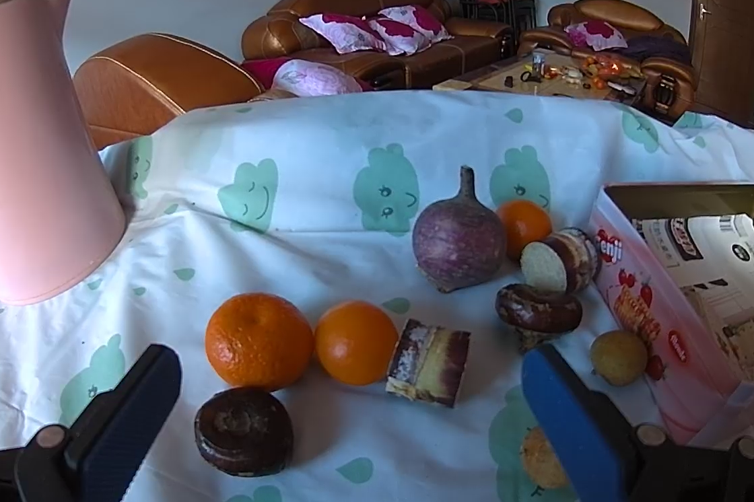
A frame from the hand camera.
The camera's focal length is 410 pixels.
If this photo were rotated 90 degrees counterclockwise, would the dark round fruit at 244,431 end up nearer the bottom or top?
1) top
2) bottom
2
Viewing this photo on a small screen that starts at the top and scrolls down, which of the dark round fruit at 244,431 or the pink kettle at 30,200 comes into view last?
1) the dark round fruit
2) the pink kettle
1
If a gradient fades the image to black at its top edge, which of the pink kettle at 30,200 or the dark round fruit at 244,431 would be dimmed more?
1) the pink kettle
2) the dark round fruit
1
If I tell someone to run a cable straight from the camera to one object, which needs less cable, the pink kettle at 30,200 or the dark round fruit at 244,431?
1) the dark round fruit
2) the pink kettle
1
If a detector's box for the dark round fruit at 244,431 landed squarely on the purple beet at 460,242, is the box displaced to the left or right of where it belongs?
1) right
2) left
1
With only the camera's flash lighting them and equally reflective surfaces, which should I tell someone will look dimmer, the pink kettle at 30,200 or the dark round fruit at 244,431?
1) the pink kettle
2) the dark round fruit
1
